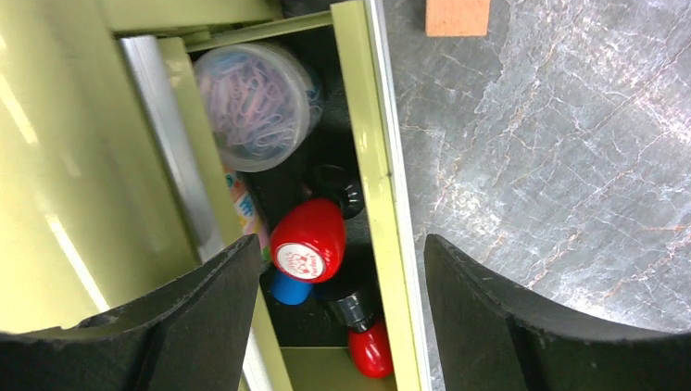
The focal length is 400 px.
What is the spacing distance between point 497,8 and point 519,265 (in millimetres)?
165

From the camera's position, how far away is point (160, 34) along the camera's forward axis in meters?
0.15

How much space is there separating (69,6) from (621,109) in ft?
0.83

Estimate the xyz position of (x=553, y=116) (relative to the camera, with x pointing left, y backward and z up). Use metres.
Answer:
(-0.120, -0.230, 0.046)

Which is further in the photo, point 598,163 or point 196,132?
point 598,163

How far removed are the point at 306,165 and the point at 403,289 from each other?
0.10 m

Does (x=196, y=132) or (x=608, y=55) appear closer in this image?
(x=196, y=132)

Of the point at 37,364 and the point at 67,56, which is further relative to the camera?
the point at 67,56

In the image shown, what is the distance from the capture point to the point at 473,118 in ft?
0.79

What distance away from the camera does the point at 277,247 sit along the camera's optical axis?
194 mm

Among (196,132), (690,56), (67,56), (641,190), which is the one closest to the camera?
(67,56)

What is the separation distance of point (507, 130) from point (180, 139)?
0.606ft

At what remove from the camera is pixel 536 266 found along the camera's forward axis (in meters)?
0.27

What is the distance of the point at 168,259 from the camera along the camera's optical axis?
0.416 ft

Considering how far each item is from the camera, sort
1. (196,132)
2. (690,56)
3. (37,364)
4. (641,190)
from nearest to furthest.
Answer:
(37,364), (196,132), (690,56), (641,190)

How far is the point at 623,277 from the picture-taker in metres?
0.26

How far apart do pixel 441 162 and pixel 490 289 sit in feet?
0.56

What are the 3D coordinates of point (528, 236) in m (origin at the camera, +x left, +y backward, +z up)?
(-0.121, -0.264, -0.027)

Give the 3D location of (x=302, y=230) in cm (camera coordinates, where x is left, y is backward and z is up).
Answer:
(2.1, -19.7, -1.7)

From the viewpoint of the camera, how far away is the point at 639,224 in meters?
0.24

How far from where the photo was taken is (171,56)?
0.528ft

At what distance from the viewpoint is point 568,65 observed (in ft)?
0.71

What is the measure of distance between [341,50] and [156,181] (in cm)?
8.9
